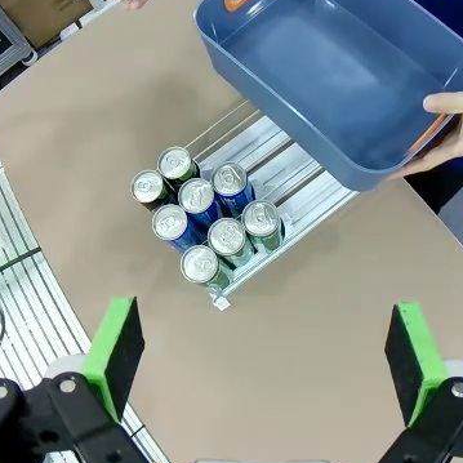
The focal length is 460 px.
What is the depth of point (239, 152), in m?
0.813
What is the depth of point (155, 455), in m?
0.776
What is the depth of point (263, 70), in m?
0.574
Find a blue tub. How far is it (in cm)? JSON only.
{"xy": [316, 40], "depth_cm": 58.6}
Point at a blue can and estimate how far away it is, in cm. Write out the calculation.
Location: (230, 182)
Endpoints: (220, 197), (248, 179)
Span in the image = √((248 − 220)² + (197 − 179)²) = 33 px
Physical span ≈ 4.7 cm
Distance from the camera = focal length × physical span ÷ span in the image = 460 × 4.7 ÷ 33 = 65.5 cm
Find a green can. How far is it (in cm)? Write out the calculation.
Location: (262, 221)
Endpoints: (248, 234), (279, 218)
Span in the image = √((279 − 248)² + (234 − 218)²) = 35 px
Physical span ≈ 4.7 cm
Distance from the camera = focal length × physical span ÷ span in the image = 460 × 4.7 ÷ 35 = 61.8 cm
